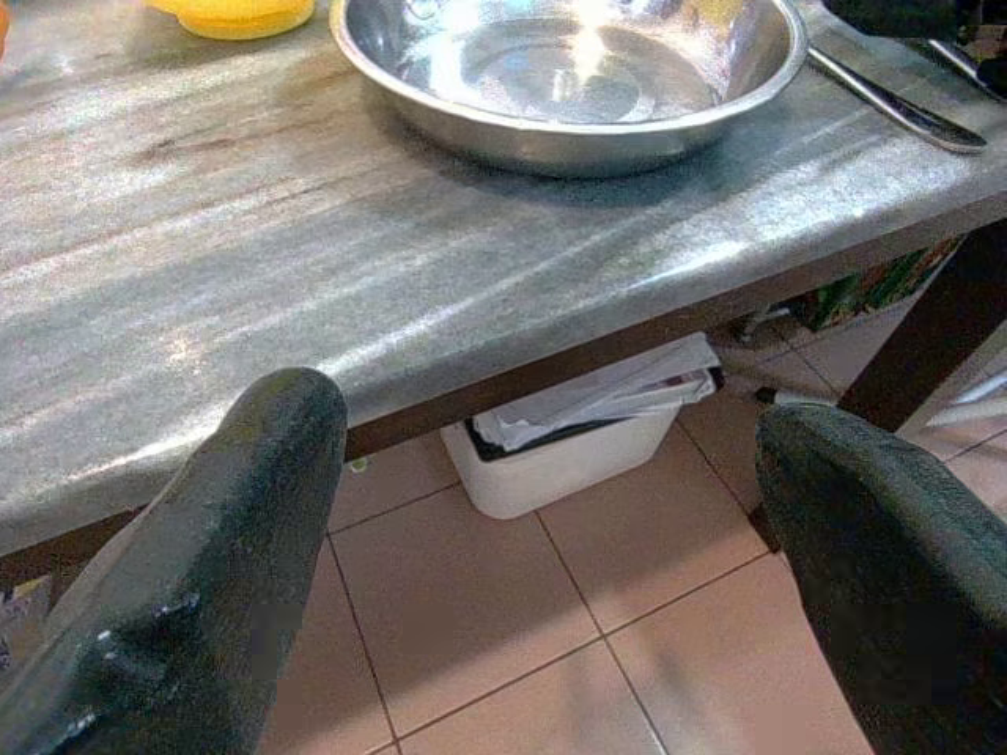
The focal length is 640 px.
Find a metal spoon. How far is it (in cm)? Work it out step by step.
Position in the image: (921, 121)
Endpoints: (815, 64), (977, 150)
Apparent size = √((977 − 815)² + (150 − 64)²) = 183 px
Physical size ≈ 7.1 cm
Distance from the camera = focal length × physical size / apparent size = 640 × 7.1 / 183 = 24.8 cm
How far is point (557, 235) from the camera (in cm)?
19.5
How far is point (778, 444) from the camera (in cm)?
9.5
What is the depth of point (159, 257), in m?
0.185
